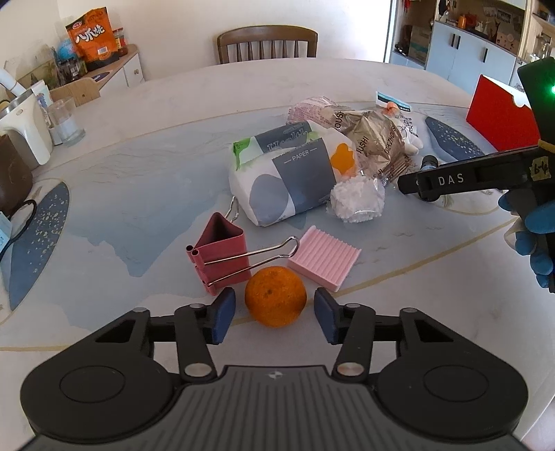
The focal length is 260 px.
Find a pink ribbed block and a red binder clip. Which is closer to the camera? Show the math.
Pink ribbed block: pixel (324, 259), depth ≈ 19.0 cm
Red binder clip: pixel (218, 256), depth ≈ 15.6 cm
Comparison: 15.6 < 19.0
Answer: red binder clip
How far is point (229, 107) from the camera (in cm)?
37.0
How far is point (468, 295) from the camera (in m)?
0.17
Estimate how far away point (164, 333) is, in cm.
8.9
